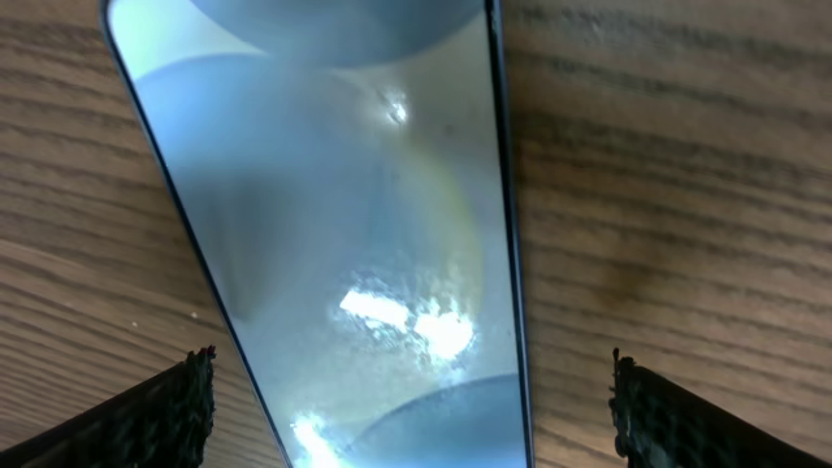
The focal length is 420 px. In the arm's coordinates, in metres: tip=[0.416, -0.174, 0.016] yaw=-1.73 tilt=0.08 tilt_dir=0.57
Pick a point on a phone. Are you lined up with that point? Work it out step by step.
Phone: at (321, 104)
Where the gripper would land: (416, 345)
Error right in the picture ≈ -0.020 m
Error up in the picture ≈ 0.059 m
Picture right, in the arm's axes = (cos(yaw), sin(yaw)) = (cos(-1.73), sin(-1.73)) = (-0.159, -0.987)
Picture up, in the arm's axes = (-sin(yaw), cos(yaw)) = (0.987, -0.159)
Move = error right * picture right + error up * picture up = -0.020 * (-0.159, -0.987) + 0.059 * (0.987, -0.159) = (0.061, 0.010) m
New position = tip + move = (0.416, -0.174) + (0.061, 0.010) = (0.477, -0.164) m
Length of the move = sqrt(0.061^2 + 0.010^2) = 0.062 m
Lined up (within 0.02 m)? 0.062 >= 0.02, so no
